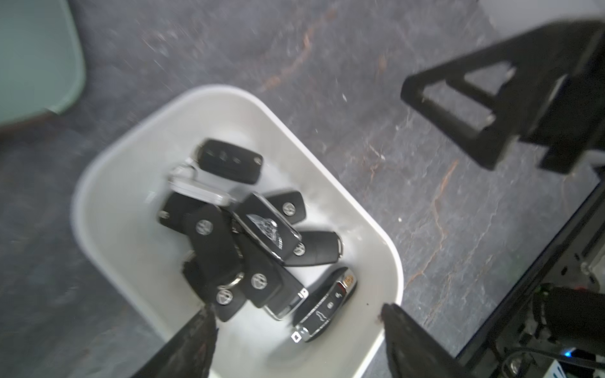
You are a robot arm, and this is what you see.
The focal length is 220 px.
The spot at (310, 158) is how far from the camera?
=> 191mm
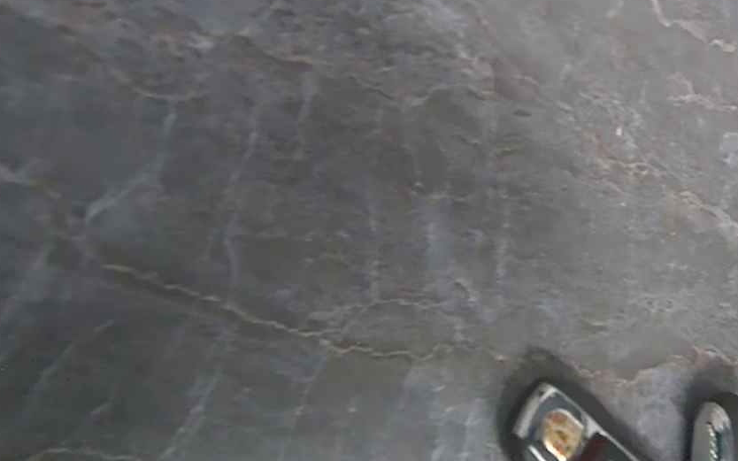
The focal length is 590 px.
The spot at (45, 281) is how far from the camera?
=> 126mm
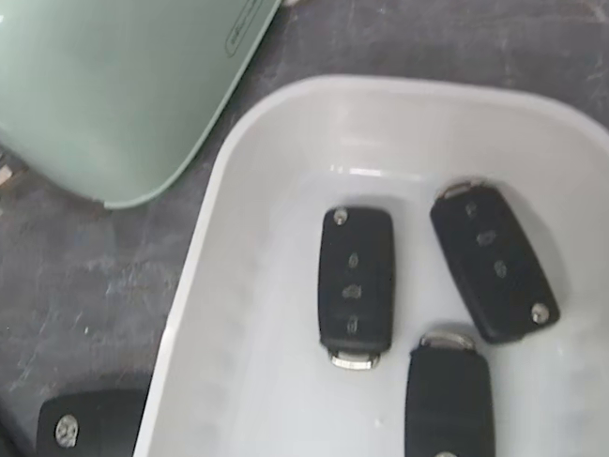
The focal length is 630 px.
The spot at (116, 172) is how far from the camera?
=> 299mm
